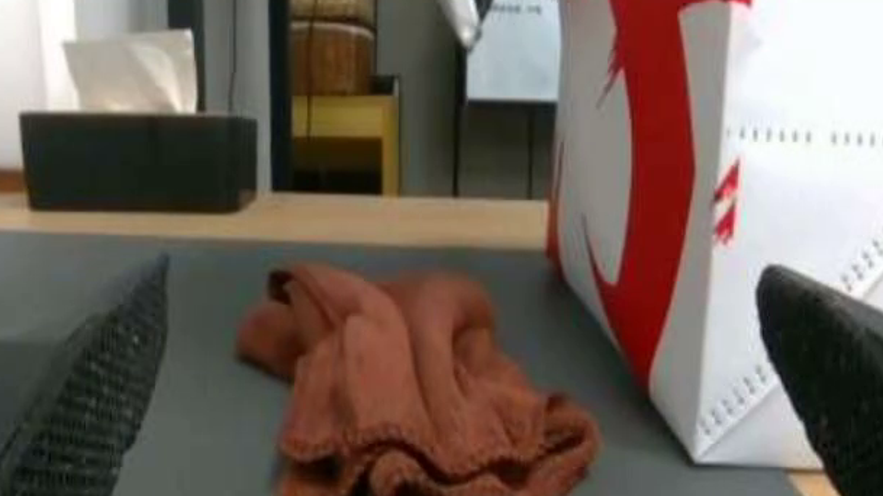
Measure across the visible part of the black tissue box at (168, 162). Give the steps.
Real size ≈ 25.0 cm
Opposite edges: (24, 160), (256, 164)
Apparent size = sqrt((256 - 24)^2 + (164 - 160)^2) = 232 px
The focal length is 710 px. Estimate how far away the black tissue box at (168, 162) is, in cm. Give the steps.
Distance = focal length * real size / apparent size = 710 * 25.0 / 232 = 76.5 cm
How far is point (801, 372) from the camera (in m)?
0.110
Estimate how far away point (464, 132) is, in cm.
268.8
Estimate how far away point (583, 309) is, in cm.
47.7
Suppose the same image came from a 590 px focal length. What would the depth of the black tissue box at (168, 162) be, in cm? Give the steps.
Distance = focal length * real size / apparent size = 590 * 25.0 / 232 = 63.6 cm
